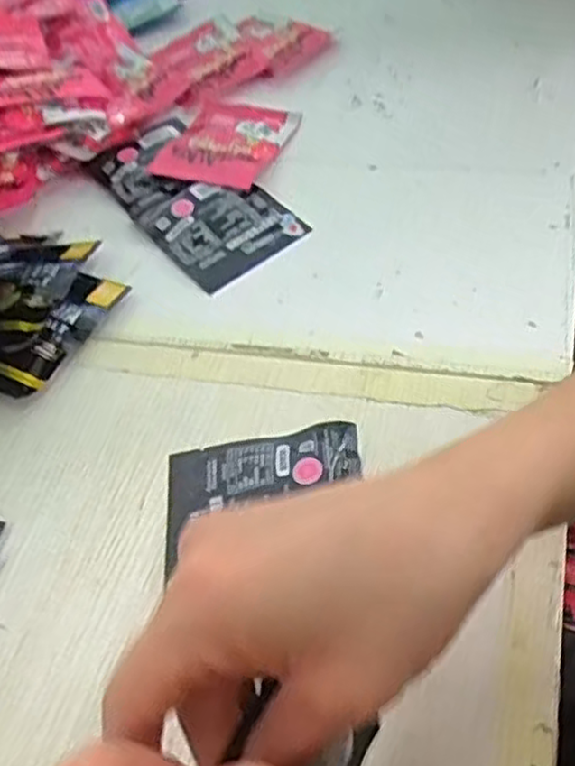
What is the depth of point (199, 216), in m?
0.52
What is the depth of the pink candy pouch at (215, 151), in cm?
56.0
